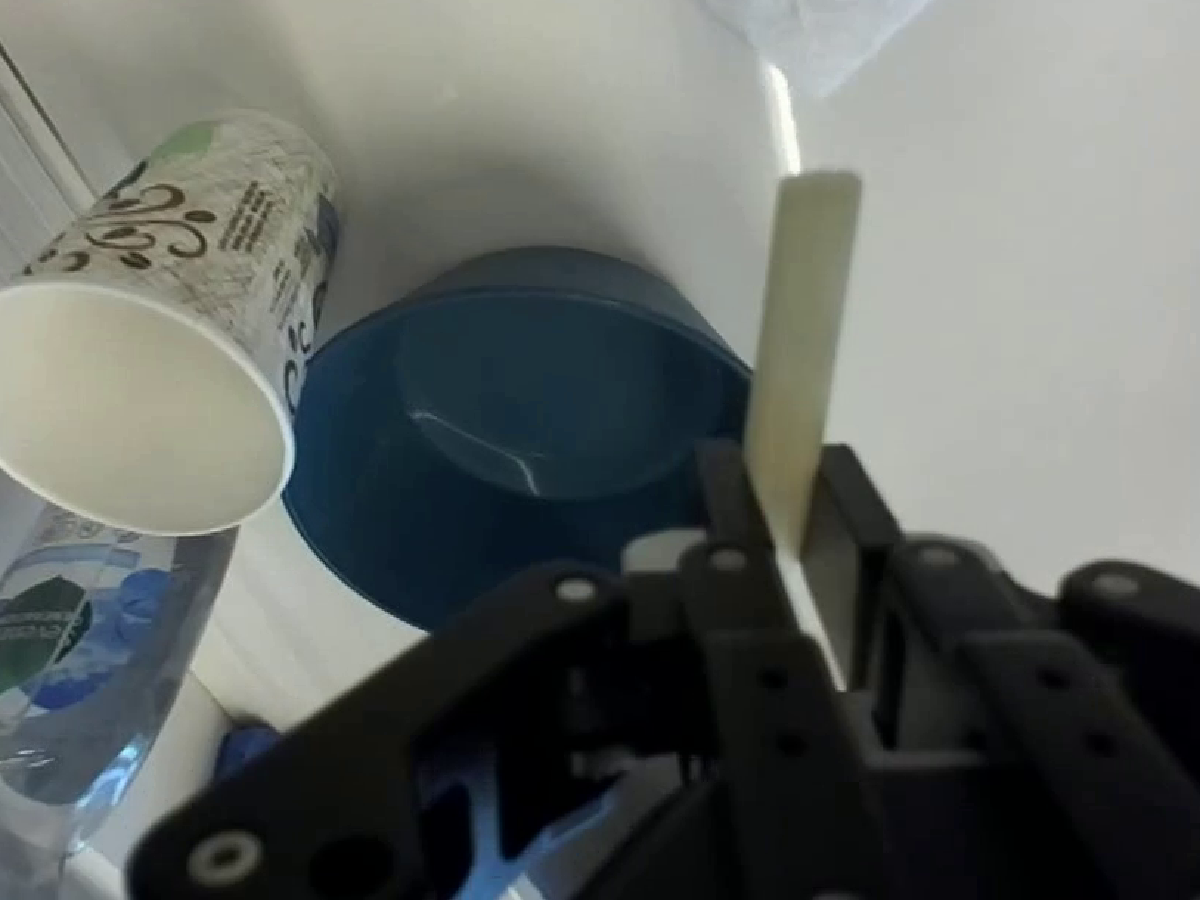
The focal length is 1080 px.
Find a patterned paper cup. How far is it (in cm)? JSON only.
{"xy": [126, 363], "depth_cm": 33.3}
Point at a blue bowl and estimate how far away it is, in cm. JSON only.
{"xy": [512, 403], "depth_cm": 41.8}
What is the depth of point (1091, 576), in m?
0.123
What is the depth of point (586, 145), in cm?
34.6
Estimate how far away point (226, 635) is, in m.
0.543
